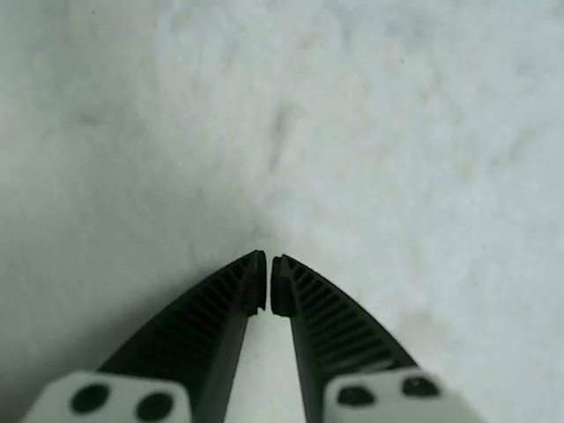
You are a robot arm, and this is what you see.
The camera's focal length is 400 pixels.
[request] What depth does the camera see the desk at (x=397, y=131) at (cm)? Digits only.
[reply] 14
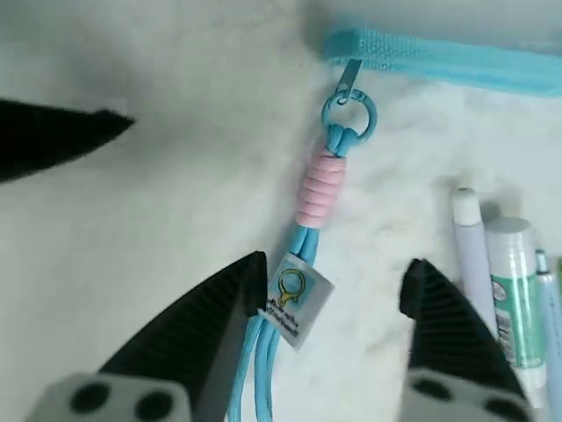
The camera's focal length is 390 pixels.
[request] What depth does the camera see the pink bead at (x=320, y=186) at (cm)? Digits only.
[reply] 17
